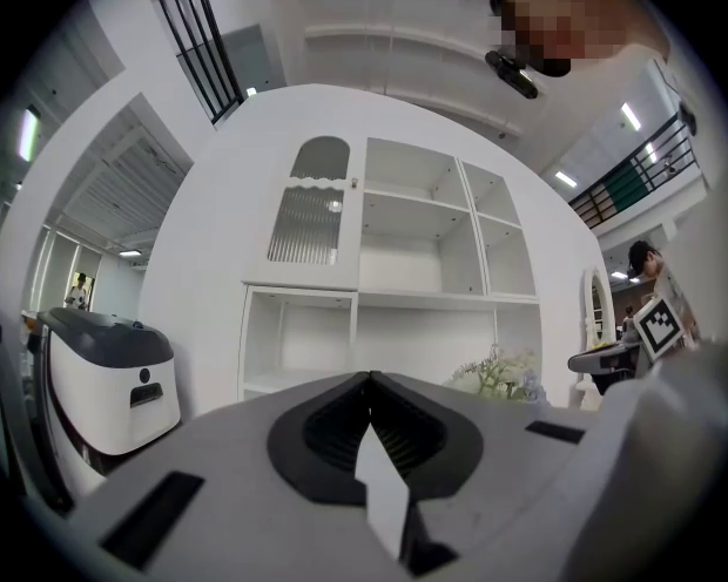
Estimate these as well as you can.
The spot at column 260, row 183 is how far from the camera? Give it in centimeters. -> ~69.0 centimeters
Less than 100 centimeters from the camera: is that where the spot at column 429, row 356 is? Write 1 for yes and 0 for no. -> 1
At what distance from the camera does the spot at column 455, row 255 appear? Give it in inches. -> ~24.9 inches
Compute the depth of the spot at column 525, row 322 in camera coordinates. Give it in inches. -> ~22.3 inches
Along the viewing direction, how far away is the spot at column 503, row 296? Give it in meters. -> ~0.490 meters
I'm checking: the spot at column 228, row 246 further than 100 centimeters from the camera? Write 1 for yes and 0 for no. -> 0
